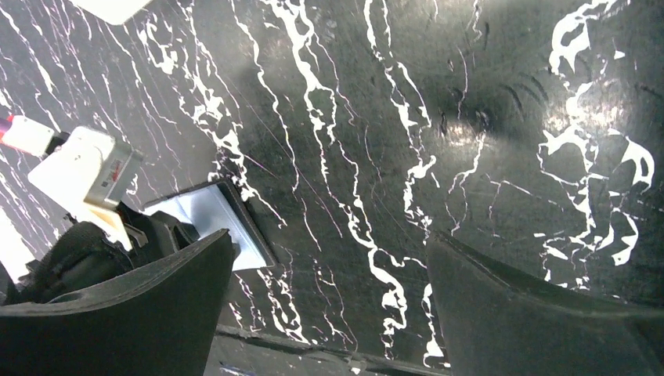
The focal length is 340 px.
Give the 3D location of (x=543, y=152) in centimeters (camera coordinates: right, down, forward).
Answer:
(12.2, -2.3, 19.5)

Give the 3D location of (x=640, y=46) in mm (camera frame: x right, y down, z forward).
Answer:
(144, -68, 157)

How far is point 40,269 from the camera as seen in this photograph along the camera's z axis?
0.688ft

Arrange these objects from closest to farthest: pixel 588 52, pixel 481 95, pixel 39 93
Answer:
1. pixel 588 52
2. pixel 481 95
3. pixel 39 93

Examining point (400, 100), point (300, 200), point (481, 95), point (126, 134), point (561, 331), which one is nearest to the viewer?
point (561, 331)

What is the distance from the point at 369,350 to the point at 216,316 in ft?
0.850

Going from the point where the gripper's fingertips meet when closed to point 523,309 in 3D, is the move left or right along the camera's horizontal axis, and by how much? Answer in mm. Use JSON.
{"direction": "right", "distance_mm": 49}

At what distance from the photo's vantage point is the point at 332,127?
24.6 cm

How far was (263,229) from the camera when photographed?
328 mm

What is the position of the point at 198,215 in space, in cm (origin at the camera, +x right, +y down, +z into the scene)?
(-13.7, 2.5, 34.7)

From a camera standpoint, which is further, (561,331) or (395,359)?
(395,359)

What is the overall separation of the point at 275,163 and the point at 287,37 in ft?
0.324

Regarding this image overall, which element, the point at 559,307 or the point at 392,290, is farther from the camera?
the point at 392,290

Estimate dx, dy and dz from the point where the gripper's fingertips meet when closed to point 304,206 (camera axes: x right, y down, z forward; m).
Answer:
(-0.016, -0.005, 0.143)

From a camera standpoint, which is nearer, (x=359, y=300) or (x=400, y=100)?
(x=400, y=100)

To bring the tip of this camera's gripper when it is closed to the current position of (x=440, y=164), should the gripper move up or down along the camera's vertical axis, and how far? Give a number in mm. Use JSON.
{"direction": "up", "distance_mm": 35}

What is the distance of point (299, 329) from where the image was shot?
1.245 feet

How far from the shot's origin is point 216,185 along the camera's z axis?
1.046ft

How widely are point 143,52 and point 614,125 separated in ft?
1.121

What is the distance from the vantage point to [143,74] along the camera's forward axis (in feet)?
0.990

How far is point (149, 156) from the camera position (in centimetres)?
35.2

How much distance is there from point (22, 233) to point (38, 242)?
49mm

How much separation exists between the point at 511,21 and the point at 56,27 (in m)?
0.393

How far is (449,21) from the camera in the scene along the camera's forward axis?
0.185 metres

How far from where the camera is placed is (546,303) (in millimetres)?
69

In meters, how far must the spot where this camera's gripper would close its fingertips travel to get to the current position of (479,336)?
0.077

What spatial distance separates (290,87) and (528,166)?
165 mm
